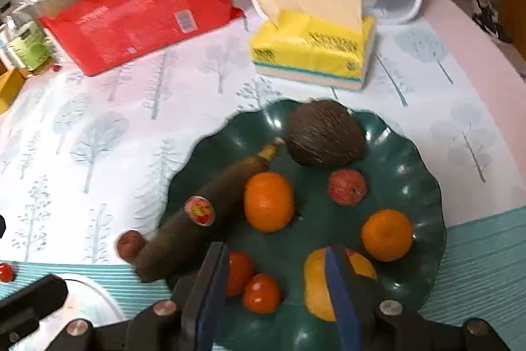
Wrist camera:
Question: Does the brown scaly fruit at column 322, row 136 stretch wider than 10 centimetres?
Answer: No.

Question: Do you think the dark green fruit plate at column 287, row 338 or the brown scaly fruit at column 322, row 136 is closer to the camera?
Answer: The dark green fruit plate.

